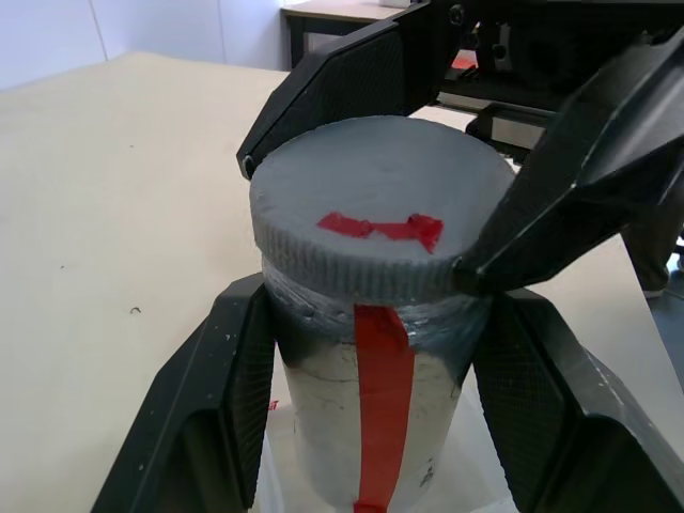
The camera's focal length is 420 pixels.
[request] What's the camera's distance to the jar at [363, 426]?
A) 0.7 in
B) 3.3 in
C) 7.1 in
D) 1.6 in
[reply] B
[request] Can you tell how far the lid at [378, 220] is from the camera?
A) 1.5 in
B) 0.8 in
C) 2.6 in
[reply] C
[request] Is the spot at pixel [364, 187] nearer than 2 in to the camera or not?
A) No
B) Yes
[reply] A
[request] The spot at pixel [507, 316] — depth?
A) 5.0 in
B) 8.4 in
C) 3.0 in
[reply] C
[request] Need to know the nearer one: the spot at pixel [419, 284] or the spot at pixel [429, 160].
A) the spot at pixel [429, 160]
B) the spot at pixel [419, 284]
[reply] B
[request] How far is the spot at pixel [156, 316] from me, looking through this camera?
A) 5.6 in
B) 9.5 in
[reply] B
